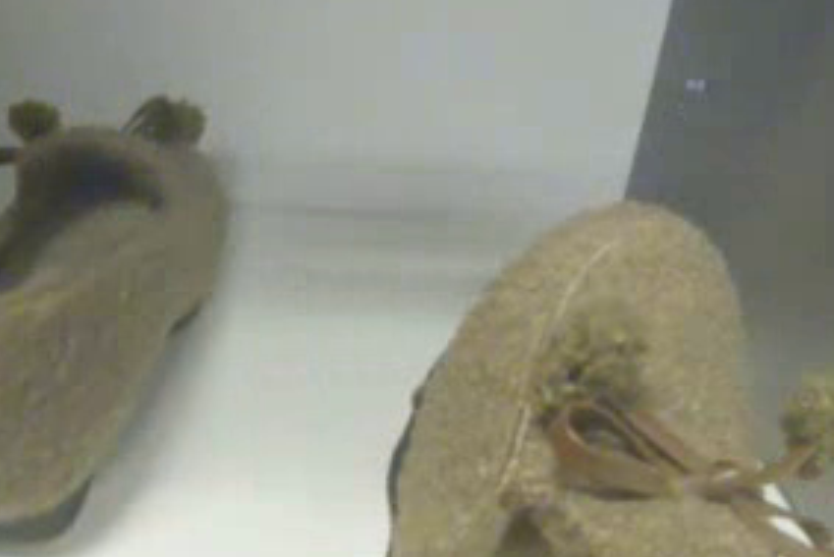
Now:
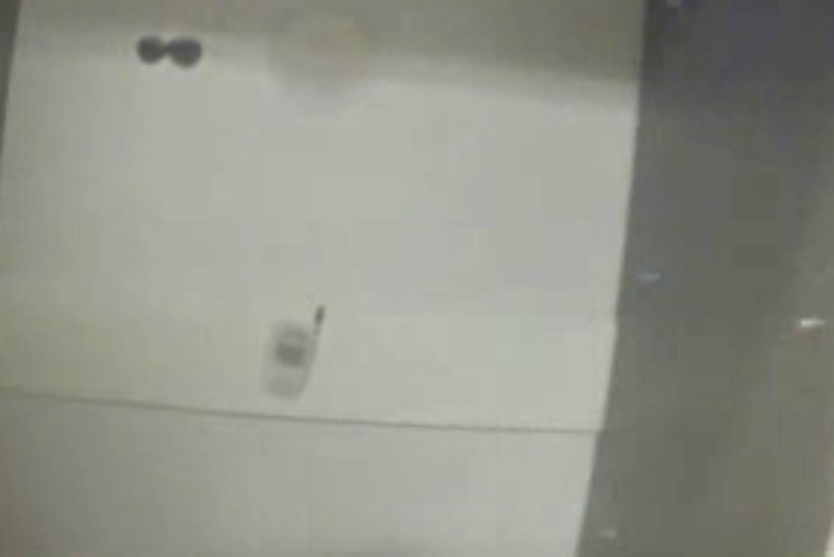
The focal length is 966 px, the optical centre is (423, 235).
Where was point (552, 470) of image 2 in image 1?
[617, 13]
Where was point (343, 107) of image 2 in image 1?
out of view
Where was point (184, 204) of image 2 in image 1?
out of view
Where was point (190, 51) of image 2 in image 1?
out of view
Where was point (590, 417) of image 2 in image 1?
out of view
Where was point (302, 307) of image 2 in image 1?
out of view
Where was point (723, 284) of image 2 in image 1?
out of view
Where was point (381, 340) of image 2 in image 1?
out of view
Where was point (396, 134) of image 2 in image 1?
out of view
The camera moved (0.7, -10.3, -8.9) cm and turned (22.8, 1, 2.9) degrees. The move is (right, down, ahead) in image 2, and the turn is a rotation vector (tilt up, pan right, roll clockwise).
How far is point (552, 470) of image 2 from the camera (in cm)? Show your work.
Match in image 1: (617, 13)
Lens distortion: too large to triangulate
Depth ≈ 55.7 cm
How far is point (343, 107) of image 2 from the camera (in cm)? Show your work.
Match in image 1: out of view, so can't triangulate
Depth ≈ 53.4 cm
